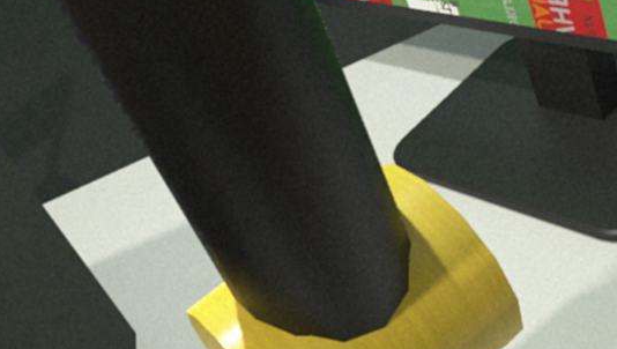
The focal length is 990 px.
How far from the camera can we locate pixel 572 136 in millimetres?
679

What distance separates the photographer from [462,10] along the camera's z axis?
69.4 centimetres

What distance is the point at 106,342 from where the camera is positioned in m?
0.650

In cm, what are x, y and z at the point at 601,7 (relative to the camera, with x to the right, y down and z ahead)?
(17.4, -9.9, 59.6)

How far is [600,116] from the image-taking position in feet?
2.225

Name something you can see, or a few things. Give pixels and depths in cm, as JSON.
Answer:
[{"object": "monitor", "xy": [577, 103], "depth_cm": 68.7}]

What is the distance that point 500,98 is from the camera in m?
0.745

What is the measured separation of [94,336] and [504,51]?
1.278 feet

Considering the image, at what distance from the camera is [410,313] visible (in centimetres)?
36.4

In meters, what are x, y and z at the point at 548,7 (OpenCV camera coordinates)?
(0.151, -0.105, 0.629)

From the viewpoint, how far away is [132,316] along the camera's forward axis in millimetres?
732

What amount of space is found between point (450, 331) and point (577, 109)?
362mm

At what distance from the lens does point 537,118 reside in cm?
70.9
